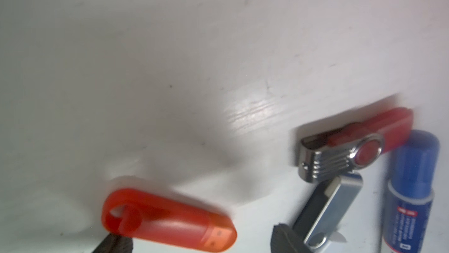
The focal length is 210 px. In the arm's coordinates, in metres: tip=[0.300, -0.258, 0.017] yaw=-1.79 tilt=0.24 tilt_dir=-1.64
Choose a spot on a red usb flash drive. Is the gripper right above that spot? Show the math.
Red usb flash drive: at (166, 220)
Where the gripper would land: (204, 233)
Offset right in the picture: about -0.016 m
Offset up in the picture: about 0.012 m
Picture right, in the arm's axes = (cos(yaw), sin(yaw)) = (cos(-1.79), sin(-1.79)) = (-0.217, -0.976)
Picture up, in the arm's axes = (-sin(yaw), cos(yaw)) = (0.976, -0.217)
Move = offset right * picture right + offset up * picture up = -0.016 * (-0.217, -0.976) + 0.012 * (0.976, -0.217) = (0.015, 0.013) m
New position = tip + move = (0.300, -0.258) + (0.015, 0.013) = (0.315, -0.245) m
Distance to move = sqrt(0.015^2 + 0.013^2) = 0.01985 m
Lined up (within 0.02 m)? 0.01985 < 0.02, so yes
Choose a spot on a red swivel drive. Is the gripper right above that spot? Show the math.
Red swivel drive: at (357, 146)
Where the gripper would land: (204, 233)
Offset right in the picture: about 0.067 m
Offset up in the picture: about 0.034 m
Picture right, in the arm's axes = (cos(yaw), sin(yaw)) = (cos(-1.79), sin(-1.79)) = (-0.217, -0.976)
Picture up, in the arm's axes = (-sin(yaw), cos(yaw)) = (0.976, -0.217)
Move = offset right * picture right + offset up * picture up = 0.067 * (-0.217, -0.976) + 0.034 * (0.976, -0.217) = (0.019, -0.073) m
New position = tip + move = (0.300, -0.258) + (0.019, -0.073) = (0.319, -0.331) m
Distance to move = sqrt(0.019^2 + (-0.073)^2) = 0.075 m
Lined up (within 0.02 m)? 0.075 >= 0.02, so no
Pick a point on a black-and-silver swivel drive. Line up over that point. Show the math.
Black-and-silver swivel drive: at (326, 213)
Where the gripper would land: (204, 233)
Offset right in the picture: about 0.064 m
Offset up in the picture: about -0.003 m
Picture right, in the arm's axes = (cos(yaw), sin(yaw)) = (cos(-1.79), sin(-1.79)) = (-0.217, -0.976)
Picture up, in the arm's axes = (-sin(yaw), cos(yaw)) = (0.976, -0.217)
Move = offset right * picture right + offset up * picture up = 0.064 * (-0.217, -0.976) + (-0.003) * (0.976, -0.217) = (-0.017, -0.062) m
New position = tip + move = (0.300, -0.258) + (-0.017, -0.062) = (0.283, -0.320) m
Distance to move = sqrt((-0.017)^2 + (-0.062)^2) = 0.064 m
Lined up already (within 0.02 m)? 0.064 >= 0.02, so no
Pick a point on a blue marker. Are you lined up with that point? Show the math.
Blue marker: at (409, 199)
Where the gripper would land: (204, 233)
Offset right in the picture: about 0.113 m
Offset up in the picture: about -0.002 m
Picture right, in the arm's axes = (cos(yaw), sin(yaw)) = (cos(-1.79), sin(-1.79)) = (-0.217, -0.976)
Picture up, in the arm's axes = (-sin(yaw), cos(yaw)) = (0.976, -0.217)
Move = offset right * picture right + offset up * picture up = 0.113 * (-0.217, -0.976) + (-0.002) * (0.976, -0.217) = (-0.026, -0.110) m
New position = tip + move = (0.300, -0.258) + (-0.026, -0.110) = (0.274, -0.368) m
Distance to move = sqrt((-0.026)^2 + (-0.110)^2) = 0.113 m
Lined up (within 0.02 m)? 0.113 >= 0.02, so no
